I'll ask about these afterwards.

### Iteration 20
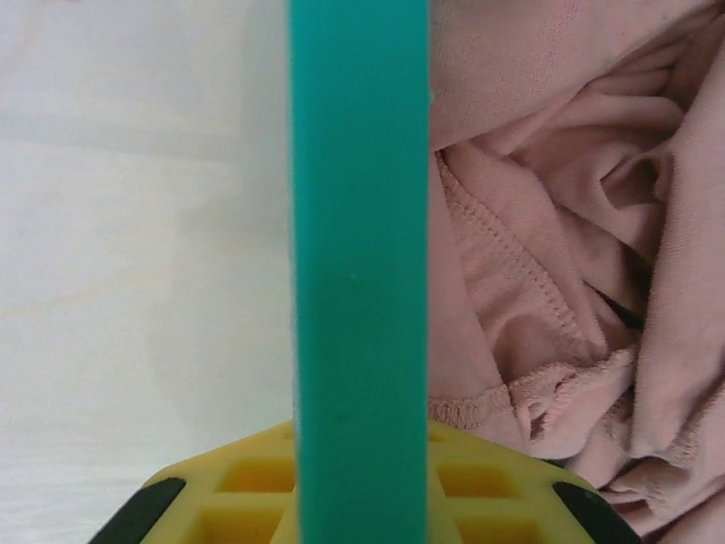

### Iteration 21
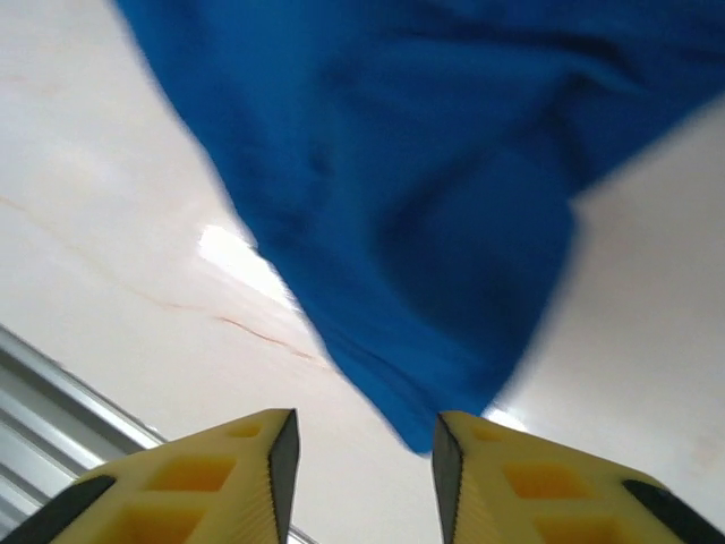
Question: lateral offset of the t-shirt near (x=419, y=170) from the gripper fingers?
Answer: Right 1.6 cm

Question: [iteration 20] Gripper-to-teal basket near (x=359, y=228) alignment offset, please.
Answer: Left 0.1 cm, then up 5.5 cm

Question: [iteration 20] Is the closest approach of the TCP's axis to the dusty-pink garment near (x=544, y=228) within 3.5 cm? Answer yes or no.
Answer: No

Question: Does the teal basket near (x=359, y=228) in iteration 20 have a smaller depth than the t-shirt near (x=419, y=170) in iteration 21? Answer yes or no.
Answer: Yes

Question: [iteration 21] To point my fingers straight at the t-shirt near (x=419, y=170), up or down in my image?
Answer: Up

